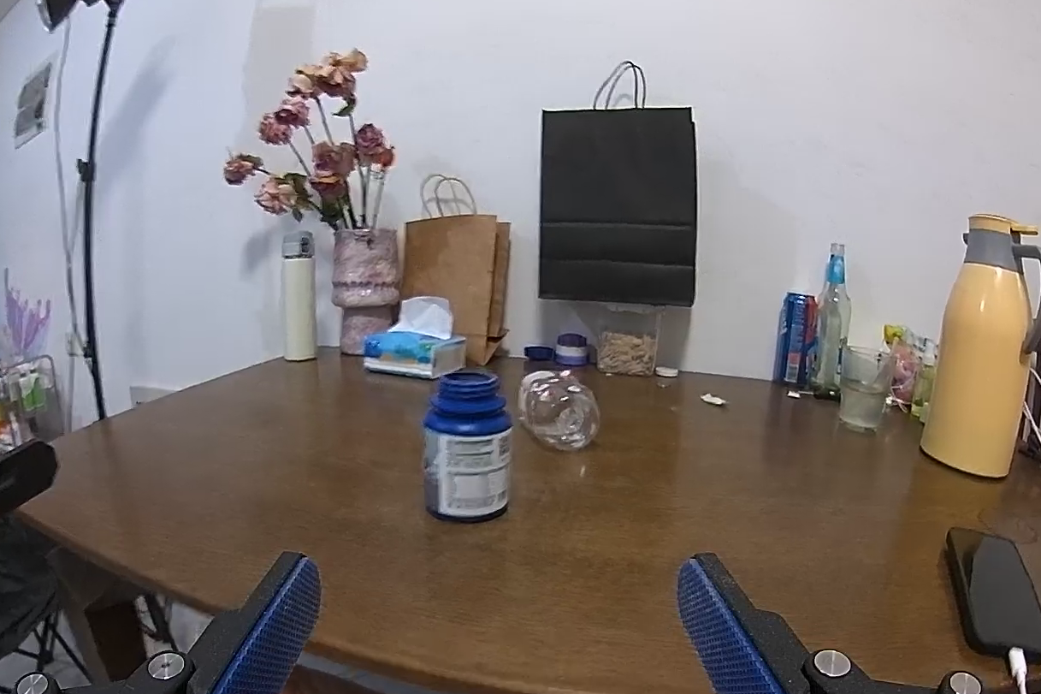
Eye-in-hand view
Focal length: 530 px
### What is the maximum extent of the blue bottle at 466,427?
0.106 meters

### For my lab report, what is the width of the blue bottle at 466,427?
0.059 meters

### Which of the cup at 866,369 or the brown paper bag at 452,257 is the shorter distance from the camera?
the cup

### Now find how far the blue bottle at 466,427 is from the cup at 866,369.
0.560 meters

